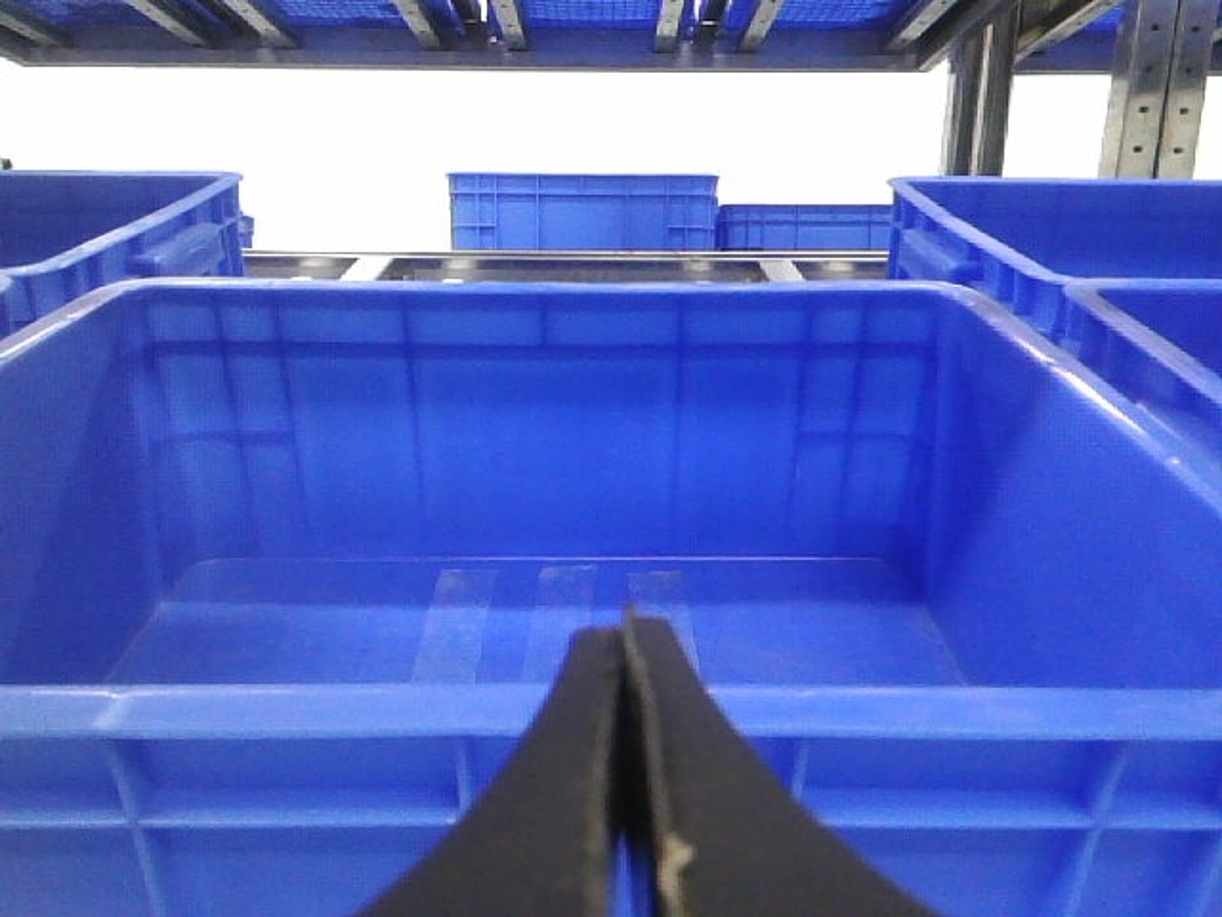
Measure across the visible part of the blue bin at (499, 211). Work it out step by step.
Real span ≈ 42.7 cm
Edges: (451, 212), (715, 212)
Apparent span = 715 - 451 = 264 px
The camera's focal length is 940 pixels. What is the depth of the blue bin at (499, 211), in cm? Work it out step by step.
Distance from the camera = focal length * real span / apparent span = 940 * 42.7 / 264 = 152.0 cm
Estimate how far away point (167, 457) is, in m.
0.49
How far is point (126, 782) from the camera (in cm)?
19.2
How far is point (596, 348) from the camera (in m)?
0.48
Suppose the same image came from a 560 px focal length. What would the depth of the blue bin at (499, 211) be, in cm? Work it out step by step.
Distance from the camera = focal length * real span / apparent span = 560 * 42.7 / 264 = 90.6 cm
